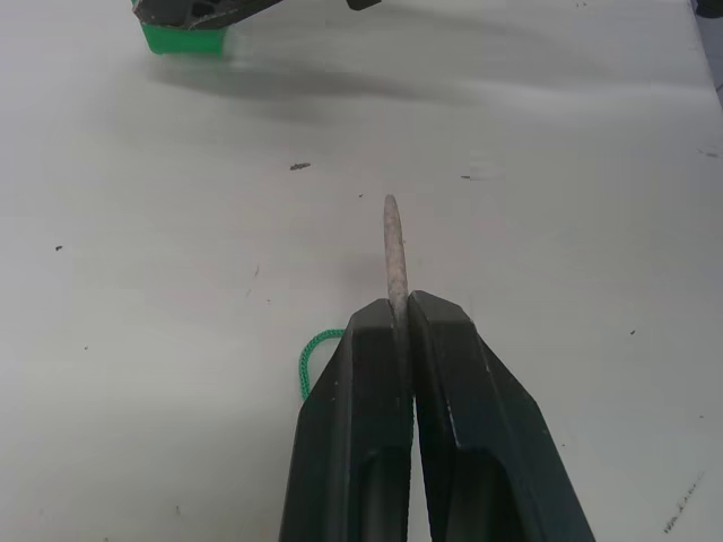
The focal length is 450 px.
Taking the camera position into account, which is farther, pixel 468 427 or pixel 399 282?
pixel 399 282

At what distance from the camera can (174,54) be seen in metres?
0.177

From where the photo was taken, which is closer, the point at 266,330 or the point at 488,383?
the point at 488,383

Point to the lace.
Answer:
[391, 254]

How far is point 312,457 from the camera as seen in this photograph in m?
0.060

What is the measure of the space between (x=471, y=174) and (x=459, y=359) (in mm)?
100

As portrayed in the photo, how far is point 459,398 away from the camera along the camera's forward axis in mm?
63

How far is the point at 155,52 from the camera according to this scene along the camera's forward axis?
173mm

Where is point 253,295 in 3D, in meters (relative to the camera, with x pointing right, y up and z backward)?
(-0.031, -0.007, -0.127)

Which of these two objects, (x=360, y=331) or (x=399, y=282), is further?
(x=399, y=282)

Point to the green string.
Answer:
[304, 369]

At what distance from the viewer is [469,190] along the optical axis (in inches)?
5.91

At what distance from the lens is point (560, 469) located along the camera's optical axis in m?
0.059

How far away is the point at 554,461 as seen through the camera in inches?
2.37

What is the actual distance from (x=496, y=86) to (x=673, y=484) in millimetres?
147

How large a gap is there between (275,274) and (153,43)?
4.12 inches

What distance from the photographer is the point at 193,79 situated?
0.578ft

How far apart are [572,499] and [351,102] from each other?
151 mm

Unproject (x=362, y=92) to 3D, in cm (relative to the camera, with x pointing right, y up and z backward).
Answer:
(0.0, 6.9, -17.2)
